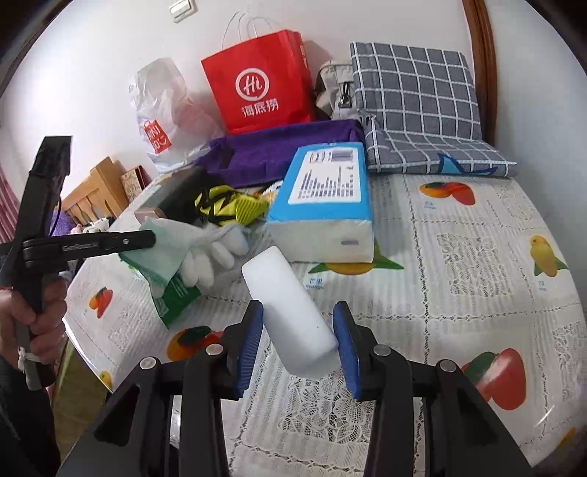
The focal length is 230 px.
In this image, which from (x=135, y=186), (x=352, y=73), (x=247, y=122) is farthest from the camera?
(x=135, y=186)

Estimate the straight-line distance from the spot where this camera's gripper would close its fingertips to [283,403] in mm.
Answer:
77

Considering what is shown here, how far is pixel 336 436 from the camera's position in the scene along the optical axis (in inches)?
4.42

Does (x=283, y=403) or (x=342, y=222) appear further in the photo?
(x=342, y=222)

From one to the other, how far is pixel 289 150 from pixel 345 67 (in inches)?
9.36

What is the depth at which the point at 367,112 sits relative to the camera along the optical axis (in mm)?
350

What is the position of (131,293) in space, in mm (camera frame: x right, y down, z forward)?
(-235, 62, 251)

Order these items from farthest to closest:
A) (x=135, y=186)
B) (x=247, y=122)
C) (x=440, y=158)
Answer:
(x=135, y=186)
(x=247, y=122)
(x=440, y=158)

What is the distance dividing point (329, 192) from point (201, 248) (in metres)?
0.144

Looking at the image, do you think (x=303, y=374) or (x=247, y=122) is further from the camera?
(x=247, y=122)

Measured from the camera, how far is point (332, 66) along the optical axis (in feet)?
1.227

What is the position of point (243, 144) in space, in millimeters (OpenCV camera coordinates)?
(-135, -258, 503)

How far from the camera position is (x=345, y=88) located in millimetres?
386

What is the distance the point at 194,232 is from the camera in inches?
9.00

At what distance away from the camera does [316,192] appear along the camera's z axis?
0.657 feet

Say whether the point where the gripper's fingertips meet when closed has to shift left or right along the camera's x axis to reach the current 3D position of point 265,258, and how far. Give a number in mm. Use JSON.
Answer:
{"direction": "left", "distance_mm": 22}

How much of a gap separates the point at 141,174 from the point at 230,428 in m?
1.049

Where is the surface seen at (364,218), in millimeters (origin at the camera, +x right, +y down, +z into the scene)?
(52, -24, 170)

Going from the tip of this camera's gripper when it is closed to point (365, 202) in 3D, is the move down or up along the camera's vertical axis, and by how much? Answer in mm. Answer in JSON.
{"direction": "up", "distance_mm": 76}

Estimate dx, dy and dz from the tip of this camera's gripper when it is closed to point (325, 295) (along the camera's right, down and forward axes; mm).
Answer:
(23, 3, 63)

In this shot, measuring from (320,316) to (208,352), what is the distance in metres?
0.059

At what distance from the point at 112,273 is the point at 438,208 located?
1.668 ft

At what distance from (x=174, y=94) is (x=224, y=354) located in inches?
23.54

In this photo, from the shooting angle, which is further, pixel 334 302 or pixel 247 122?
pixel 247 122

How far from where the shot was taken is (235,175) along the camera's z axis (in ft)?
1.132

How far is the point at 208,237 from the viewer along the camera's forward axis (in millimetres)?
235

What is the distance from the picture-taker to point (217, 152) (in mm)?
485
